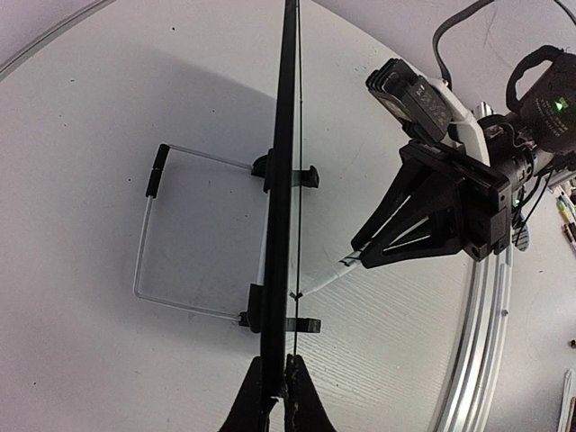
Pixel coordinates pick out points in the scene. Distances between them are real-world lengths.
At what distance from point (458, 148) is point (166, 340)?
0.280 meters

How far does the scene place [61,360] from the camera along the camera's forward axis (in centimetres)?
19.7

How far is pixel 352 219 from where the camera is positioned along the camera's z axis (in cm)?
34.7

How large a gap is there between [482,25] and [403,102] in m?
0.532

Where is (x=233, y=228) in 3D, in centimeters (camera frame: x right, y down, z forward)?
(-4.6, 1.7, 29.8)

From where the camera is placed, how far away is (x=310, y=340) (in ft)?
0.911

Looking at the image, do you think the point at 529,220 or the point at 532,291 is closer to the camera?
the point at 532,291

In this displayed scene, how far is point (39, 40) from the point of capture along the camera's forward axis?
0.305m

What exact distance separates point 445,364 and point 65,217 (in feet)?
1.505

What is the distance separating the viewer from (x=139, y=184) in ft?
0.925

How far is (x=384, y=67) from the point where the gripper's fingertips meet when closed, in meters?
0.161

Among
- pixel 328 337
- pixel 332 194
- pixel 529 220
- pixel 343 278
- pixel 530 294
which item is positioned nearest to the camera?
pixel 328 337

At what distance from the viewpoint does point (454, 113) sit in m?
0.163

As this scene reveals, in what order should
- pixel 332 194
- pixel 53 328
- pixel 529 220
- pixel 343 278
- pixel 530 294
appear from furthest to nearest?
pixel 529 220 → pixel 530 294 → pixel 332 194 → pixel 343 278 → pixel 53 328

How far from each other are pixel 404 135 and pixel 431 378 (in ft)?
1.149

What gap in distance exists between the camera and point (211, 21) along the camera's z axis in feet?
1.352

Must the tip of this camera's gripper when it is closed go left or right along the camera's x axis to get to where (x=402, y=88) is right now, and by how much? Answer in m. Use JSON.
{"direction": "right", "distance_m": 0.066}

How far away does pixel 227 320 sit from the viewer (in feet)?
0.857

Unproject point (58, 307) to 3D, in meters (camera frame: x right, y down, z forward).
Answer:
(-0.196, 0.085, 0.213)

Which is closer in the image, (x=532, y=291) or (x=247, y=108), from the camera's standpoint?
(x=247, y=108)

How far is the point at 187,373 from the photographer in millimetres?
232

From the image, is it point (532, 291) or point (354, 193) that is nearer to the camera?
point (354, 193)

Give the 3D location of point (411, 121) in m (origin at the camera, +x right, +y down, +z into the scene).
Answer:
(0.079, -0.053, 0.167)

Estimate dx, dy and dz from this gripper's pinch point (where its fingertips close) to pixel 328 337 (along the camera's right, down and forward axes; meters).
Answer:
(0.047, 0.073, 0.191)

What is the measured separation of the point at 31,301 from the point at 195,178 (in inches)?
8.06

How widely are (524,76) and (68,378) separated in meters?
0.860

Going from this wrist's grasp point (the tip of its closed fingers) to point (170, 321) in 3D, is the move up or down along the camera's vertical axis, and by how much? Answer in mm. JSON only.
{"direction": "down", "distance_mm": 45}
